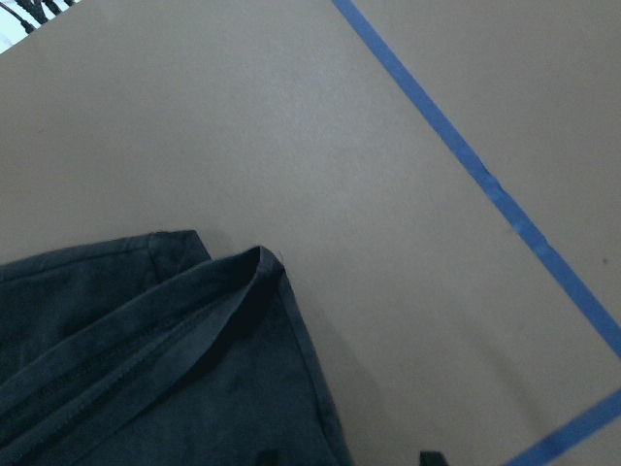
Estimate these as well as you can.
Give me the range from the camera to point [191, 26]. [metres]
Approximately 0.308 metres.

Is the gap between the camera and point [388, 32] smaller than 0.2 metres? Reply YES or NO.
NO.

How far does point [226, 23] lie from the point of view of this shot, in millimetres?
Approximately 305 millimetres.

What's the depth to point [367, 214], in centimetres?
Approximately 25.6 centimetres.

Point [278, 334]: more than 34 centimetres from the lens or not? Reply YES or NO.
NO.

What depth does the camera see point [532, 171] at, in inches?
Approximately 9.7 inches.

